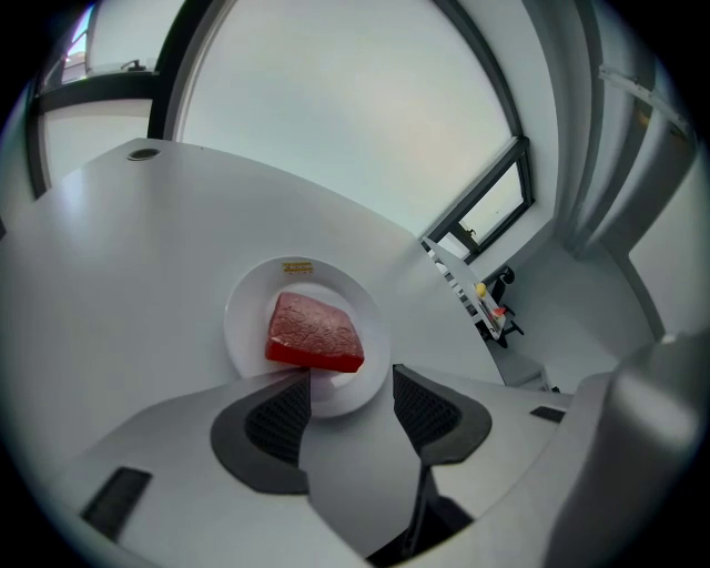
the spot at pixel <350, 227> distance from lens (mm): 353
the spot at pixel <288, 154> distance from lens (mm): 571
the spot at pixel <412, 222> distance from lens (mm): 1112
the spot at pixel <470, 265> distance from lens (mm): 1668
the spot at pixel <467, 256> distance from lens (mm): 1683
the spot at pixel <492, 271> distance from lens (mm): 1496
